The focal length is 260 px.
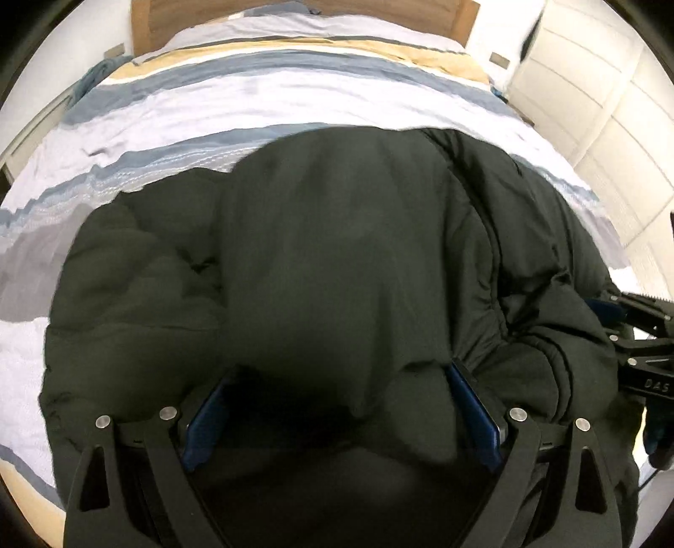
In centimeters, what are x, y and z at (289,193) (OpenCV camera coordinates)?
(-2.3, -4.1, 10.8)

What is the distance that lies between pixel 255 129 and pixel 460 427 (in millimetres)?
355

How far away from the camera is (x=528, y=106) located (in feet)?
3.315

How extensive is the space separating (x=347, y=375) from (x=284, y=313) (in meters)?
0.032

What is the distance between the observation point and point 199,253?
0.394ft

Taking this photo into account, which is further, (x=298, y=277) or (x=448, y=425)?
(x=298, y=277)

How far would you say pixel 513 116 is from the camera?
1.968 ft

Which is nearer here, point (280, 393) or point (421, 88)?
point (280, 393)

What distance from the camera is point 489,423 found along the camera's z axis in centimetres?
6.1

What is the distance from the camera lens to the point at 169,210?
12.7 cm

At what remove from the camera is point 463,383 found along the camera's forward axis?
0.084 metres

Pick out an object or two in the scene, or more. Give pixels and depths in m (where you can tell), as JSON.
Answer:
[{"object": "large black puffer jacket", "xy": [329, 253]}, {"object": "wooden headboard", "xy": [148, 22]}, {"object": "striped bed", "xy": [210, 113], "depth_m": 0.293}]

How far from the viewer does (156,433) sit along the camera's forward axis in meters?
0.051

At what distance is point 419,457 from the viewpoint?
0.069m

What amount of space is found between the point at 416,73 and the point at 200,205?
83.0 centimetres

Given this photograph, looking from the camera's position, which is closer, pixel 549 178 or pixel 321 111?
pixel 321 111

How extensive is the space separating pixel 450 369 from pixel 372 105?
0.436 metres

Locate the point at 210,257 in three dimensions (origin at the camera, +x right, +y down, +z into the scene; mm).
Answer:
(-67, -15, 122)
